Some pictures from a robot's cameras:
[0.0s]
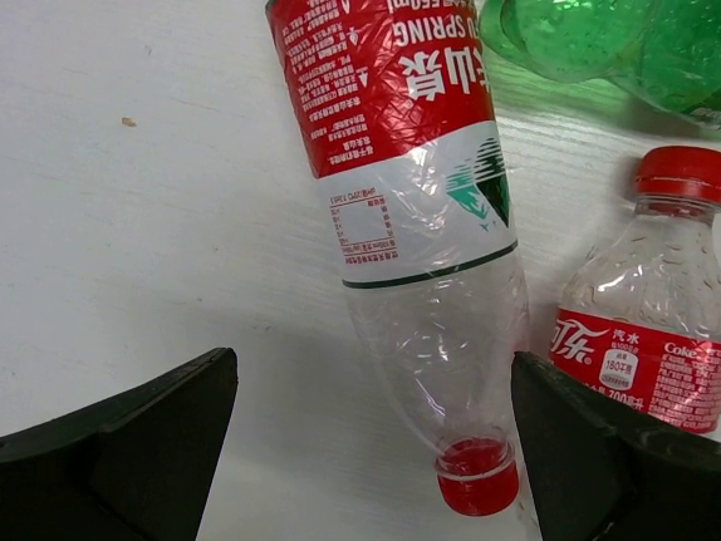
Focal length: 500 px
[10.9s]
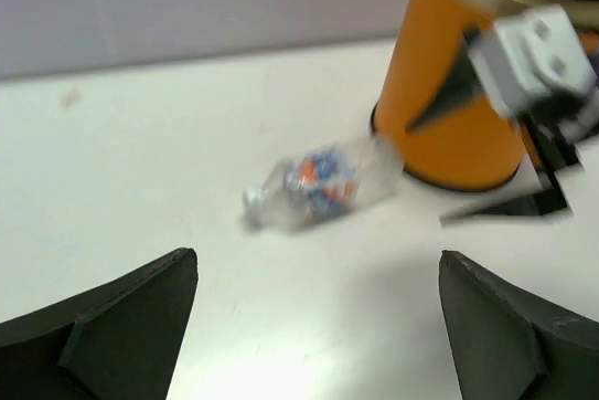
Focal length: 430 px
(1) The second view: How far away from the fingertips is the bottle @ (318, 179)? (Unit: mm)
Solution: 341
